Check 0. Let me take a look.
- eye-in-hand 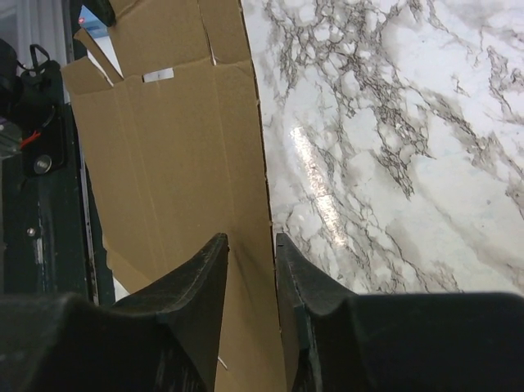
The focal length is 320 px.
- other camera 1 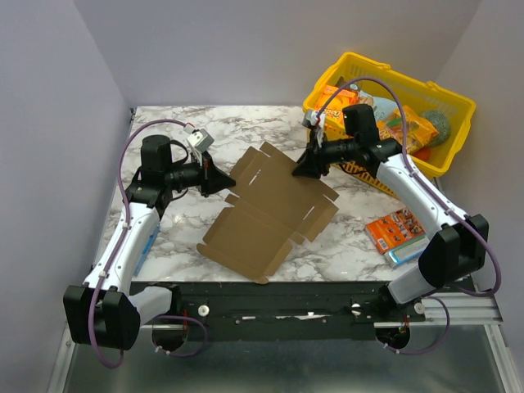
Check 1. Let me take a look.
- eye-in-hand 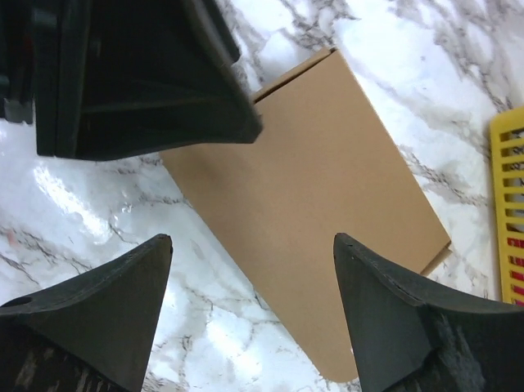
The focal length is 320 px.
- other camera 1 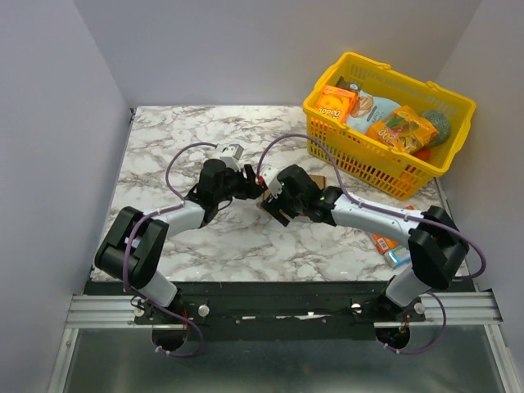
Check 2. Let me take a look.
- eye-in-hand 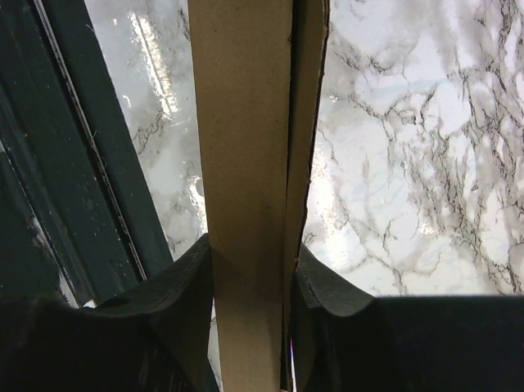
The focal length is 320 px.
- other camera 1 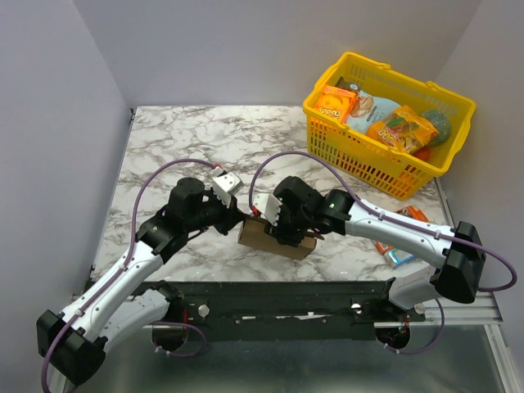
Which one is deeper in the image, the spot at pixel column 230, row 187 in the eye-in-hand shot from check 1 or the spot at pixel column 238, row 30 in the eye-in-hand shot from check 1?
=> spot at pixel column 238, row 30 in the eye-in-hand shot from check 1
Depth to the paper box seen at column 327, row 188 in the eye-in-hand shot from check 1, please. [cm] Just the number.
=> 24.1
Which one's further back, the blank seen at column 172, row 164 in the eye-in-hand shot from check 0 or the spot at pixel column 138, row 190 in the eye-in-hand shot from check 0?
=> spot at pixel column 138, row 190 in the eye-in-hand shot from check 0
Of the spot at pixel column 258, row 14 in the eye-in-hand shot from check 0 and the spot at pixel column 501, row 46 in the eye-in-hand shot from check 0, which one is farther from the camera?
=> spot at pixel column 258, row 14 in the eye-in-hand shot from check 0
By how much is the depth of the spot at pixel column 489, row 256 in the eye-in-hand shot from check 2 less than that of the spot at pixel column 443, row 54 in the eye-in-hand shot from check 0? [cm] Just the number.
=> 10.3
